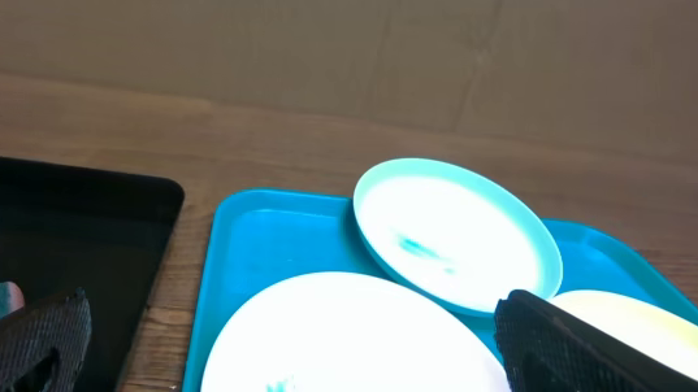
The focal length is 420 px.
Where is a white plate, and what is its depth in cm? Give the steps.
Position in the image: (336, 332)
Edge pixels: (220, 332), (471, 332)
Size in pixels = 471 - 220 = 251 px
Real size ≈ 16.9 cm
Depth = focal length × real size / size in pixels = 420 × 16.9 / 251 = 28.3 cm
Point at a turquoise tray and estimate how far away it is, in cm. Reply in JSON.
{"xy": [286, 234], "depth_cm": 37.4}
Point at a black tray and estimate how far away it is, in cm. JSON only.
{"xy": [52, 227], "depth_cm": 33.3}
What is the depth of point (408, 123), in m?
0.64
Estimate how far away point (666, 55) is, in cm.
61.0
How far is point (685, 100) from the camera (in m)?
0.65
